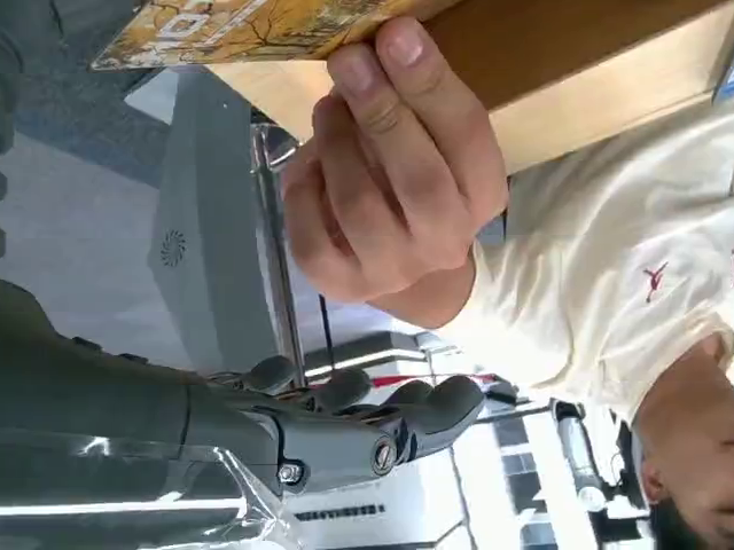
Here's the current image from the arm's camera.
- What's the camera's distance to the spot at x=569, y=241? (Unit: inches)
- 26.8 inches or so.
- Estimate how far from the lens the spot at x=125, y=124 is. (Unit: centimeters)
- 146.2 centimeters, roughly.
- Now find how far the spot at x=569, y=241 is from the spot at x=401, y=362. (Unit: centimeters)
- They're about 480.7 centimeters apart.
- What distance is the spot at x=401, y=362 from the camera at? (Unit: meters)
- Depth: 5.384 meters.
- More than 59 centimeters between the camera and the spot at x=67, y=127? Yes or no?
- Yes
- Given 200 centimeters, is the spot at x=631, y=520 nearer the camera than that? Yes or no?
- No
